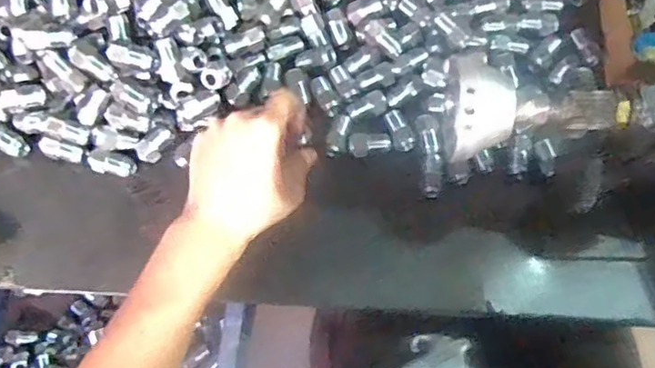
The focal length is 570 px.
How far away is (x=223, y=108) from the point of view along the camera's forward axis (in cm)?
48.9

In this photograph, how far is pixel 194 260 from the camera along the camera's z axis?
1.223 feet

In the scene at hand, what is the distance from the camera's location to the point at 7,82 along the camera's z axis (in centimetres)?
47.3

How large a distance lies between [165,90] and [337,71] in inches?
5.61

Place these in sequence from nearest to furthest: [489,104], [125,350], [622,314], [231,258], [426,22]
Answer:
[489,104] < [125,350] < [231,258] < [622,314] < [426,22]

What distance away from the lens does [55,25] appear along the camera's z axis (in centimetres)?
44.5

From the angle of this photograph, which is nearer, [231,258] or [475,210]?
[231,258]

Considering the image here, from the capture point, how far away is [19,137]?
0.484m

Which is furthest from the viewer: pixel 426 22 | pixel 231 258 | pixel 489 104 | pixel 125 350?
pixel 426 22

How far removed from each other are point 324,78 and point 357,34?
0.053 metres

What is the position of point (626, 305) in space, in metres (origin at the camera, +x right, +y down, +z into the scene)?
(0.239, 0.098, 0.440)

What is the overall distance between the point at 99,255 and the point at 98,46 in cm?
16.3

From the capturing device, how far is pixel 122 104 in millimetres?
463

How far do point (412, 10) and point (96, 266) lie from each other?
1.129ft

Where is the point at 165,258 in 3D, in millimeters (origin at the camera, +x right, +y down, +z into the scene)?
(-103, 49, 368)

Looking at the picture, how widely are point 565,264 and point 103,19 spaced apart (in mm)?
410

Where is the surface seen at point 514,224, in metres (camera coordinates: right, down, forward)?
(0.153, 0.034, 0.461)

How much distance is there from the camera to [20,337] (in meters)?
0.647

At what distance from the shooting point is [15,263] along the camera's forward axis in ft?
1.501

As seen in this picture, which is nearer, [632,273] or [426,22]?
[632,273]

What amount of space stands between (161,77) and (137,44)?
0.094ft

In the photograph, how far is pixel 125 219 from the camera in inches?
18.63

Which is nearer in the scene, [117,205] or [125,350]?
[125,350]
